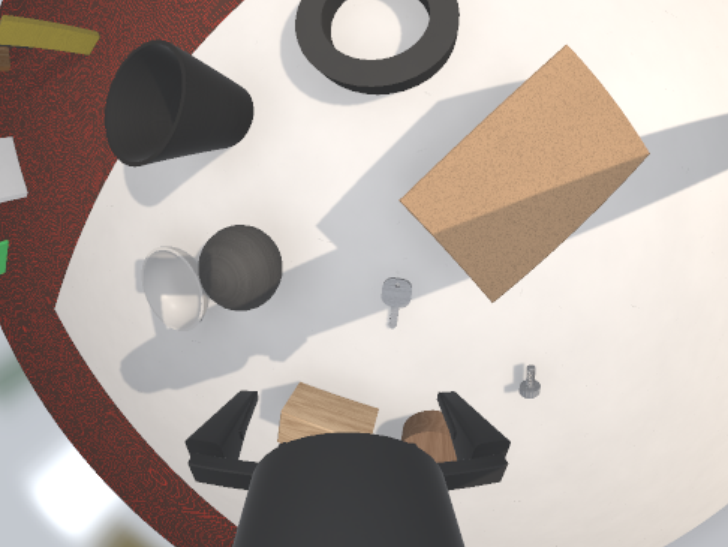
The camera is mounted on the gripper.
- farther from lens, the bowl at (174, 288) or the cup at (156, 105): the bowl
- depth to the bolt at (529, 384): 24.0 centimeters
